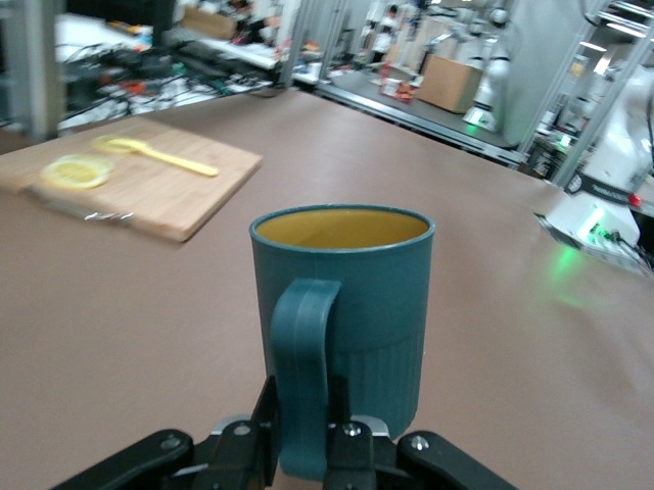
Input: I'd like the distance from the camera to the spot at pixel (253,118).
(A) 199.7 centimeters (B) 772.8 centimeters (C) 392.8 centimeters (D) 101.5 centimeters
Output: D
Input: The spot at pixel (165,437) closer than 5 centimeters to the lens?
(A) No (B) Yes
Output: A
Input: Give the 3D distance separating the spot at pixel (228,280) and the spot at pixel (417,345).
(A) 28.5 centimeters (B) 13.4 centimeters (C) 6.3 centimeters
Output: A
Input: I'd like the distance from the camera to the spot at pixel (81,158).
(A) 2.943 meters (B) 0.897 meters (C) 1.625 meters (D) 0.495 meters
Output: D
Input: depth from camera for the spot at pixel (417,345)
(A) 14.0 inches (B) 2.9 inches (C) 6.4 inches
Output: C
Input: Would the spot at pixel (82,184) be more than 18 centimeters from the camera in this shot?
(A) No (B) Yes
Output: B
